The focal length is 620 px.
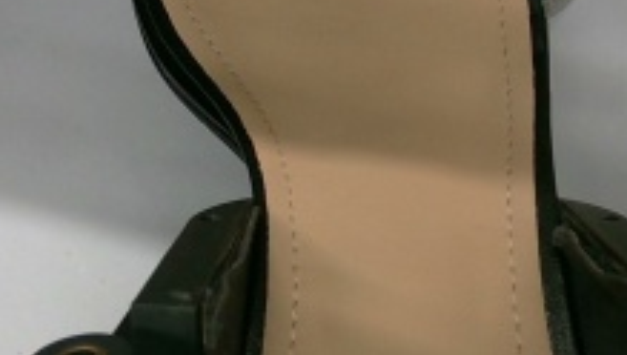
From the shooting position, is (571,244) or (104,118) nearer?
(571,244)

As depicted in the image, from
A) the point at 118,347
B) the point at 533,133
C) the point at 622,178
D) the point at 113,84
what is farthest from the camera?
the point at 113,84

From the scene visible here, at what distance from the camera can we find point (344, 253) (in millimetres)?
91

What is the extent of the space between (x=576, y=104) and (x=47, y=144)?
134mm

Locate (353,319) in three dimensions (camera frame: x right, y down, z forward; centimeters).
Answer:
(0.6, 2.0, 8.6)

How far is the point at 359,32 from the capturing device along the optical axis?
0.12 metres

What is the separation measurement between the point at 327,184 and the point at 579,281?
0.04m

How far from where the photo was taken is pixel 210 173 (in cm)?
15.6

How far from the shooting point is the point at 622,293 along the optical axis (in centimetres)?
7.3

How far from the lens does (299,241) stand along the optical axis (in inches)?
3.64

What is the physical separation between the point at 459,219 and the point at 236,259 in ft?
0.11

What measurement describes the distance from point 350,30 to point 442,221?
0.140 feet

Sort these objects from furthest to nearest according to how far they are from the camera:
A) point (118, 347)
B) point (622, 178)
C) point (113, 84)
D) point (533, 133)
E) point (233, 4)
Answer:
point (113, 84)
point (622, 178)
point (233, 4)
point (533, 133)
point (118, 347)

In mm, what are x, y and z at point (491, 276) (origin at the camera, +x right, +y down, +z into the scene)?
(26, 14, 88)

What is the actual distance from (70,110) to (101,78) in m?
0.01

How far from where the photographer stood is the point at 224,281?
0.08m

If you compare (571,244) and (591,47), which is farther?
(591,47)

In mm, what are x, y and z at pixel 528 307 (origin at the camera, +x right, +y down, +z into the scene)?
(30, 18, 85)

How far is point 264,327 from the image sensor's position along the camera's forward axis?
8.6 cm

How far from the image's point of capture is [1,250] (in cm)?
15.6

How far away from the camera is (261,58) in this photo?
0.374ft

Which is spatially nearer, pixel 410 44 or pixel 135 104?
pixel 410 44
